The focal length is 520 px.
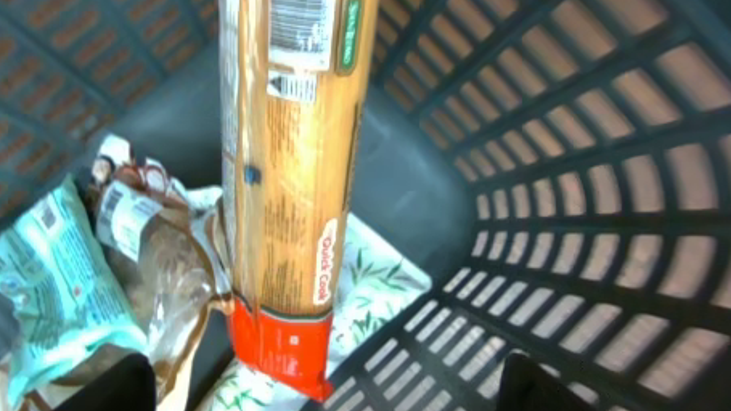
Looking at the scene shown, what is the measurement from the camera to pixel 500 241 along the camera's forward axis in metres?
0.329

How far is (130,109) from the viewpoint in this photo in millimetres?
333

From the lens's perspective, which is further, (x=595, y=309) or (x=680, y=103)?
(x=595, y=309)

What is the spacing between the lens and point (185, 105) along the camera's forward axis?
13.84 inches

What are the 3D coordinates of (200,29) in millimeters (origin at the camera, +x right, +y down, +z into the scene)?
(-104, -111, 319)

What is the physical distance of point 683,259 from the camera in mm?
202

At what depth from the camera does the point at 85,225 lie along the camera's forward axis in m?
0.282

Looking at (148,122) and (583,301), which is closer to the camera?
(583,301)

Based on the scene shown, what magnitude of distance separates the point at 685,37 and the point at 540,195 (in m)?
0.128

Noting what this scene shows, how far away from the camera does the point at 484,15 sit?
23.1 centimetres

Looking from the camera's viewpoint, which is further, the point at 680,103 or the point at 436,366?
the point at 436,366

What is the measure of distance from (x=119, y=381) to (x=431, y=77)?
256mm

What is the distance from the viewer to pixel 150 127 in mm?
347

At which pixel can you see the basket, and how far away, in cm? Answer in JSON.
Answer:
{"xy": [608, 198], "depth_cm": 24.4}

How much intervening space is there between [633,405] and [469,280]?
0.536 feet

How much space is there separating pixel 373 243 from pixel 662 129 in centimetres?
19.1

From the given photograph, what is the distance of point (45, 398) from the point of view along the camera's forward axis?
0.823ft

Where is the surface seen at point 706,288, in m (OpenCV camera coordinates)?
(0.115, 0.028, 0.186)

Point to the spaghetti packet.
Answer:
[283,150]
